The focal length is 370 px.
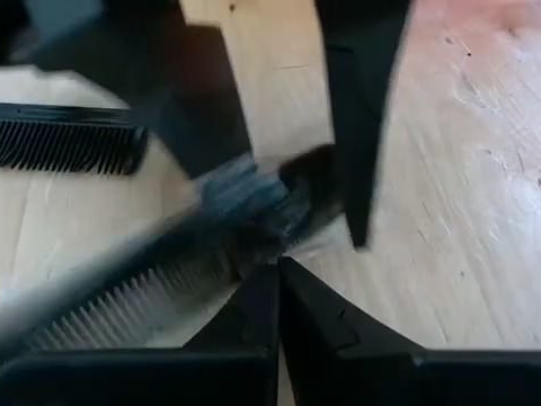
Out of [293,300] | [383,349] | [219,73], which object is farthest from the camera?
[219,73]

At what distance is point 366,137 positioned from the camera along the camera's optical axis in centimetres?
10.1

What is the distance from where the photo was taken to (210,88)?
0.346 feet

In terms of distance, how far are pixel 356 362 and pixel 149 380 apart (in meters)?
0.03

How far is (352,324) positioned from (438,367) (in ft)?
0.10

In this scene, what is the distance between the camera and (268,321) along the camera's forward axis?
0.07 m

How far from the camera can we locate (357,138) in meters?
0.10

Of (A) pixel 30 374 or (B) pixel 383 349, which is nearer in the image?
(A) pixel 30 374

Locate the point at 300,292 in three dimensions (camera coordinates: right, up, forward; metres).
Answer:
(0.007, -0.020, 0.083)

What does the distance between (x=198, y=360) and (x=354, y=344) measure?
3.4cm

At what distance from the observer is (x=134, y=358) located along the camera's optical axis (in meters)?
0.03

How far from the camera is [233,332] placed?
2.48 inches

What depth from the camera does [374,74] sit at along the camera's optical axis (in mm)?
94

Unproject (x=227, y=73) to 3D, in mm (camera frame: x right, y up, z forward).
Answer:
(-13, 39, 110)

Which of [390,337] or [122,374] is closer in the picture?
[122,374]

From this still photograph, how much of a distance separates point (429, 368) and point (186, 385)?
24 mm

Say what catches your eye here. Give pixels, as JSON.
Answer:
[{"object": "grey comb", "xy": [135, 281]}]

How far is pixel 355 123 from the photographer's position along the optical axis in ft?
0.33
